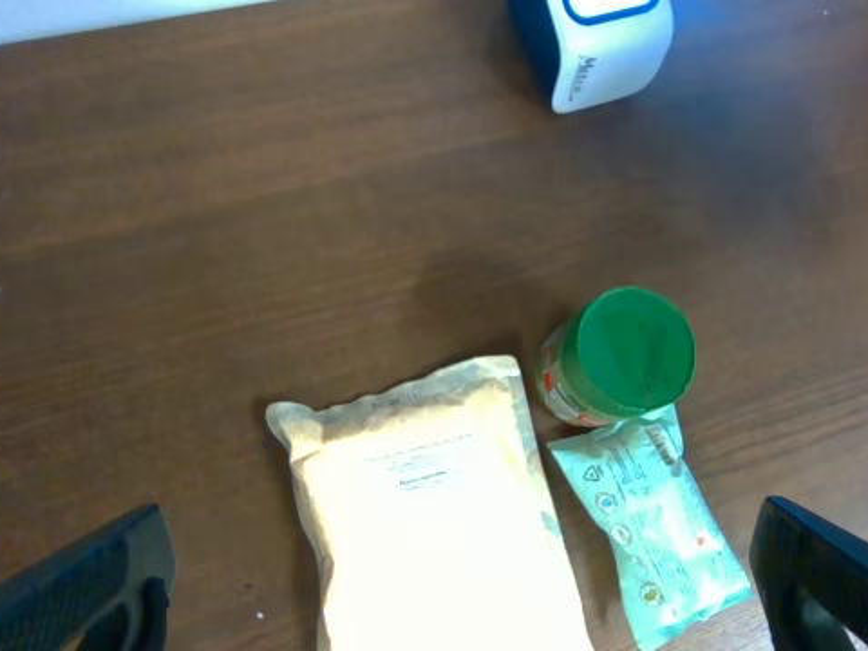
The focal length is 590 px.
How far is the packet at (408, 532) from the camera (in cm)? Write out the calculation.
True size: about 13.3 cm
Edge pixels: (317, 553), (550, 500)
Apparent size = sqrt((550 - 317)^2 + (553 - 500)^2) = 239 px
Distance = focal length * true size / apparent size = 590 * 13.3 / 239 = 32.8 cm
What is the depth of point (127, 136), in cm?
37.7
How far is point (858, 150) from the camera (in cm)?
46.6
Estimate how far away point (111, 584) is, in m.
0.080
